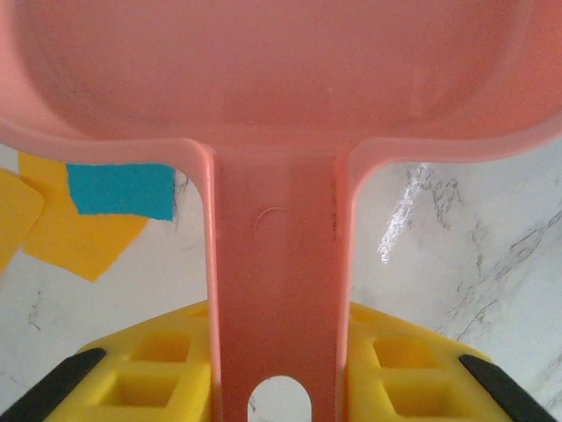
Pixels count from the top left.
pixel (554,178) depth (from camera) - 0.135 meters
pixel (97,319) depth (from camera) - 0.158 meters
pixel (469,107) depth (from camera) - 0.085 meters
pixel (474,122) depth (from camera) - 0.079 meters
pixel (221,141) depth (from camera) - 0.090 meters
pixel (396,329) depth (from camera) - 0.077 meters
